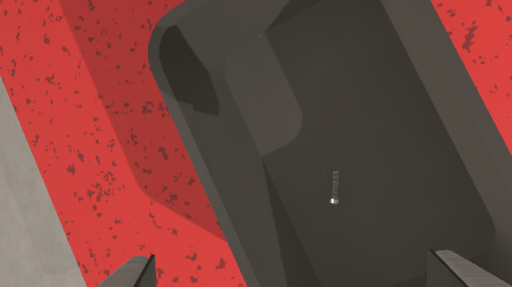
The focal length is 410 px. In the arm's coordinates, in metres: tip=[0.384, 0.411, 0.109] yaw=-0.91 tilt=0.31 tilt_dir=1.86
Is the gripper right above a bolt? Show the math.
Bolt: pixel (335, 184)
Spot straight below the gripper: (331, 196)
Error right in the picture ~ 0.002 m
Error up in the picture ~ 0.007 m
Picture right, in the arm's axes = (cos(yaw), sin(yaw)) = (cos(-0.91), sin(-0.91)) = (0.614, -0.790)
Picture up, in the arm's axes = (-sin(yaw), cos(yaw)) = (0.790, 0.614)
Move = error right * picture right + error up * picture up = 0.002 * (0.614, -0.790) + 0.007 * (0.790, 0.614) = (0.007, 0.003) m
Target = tip + move = (0.384, 0.411) + (0.007, 0.003) = (0.391, 0.414) m
Length of the move = sqrt(0.007**2 + 0.003**2) = 0.008 m
Lined up (within 0.02 m)? 0.008 < 0.02, so yes
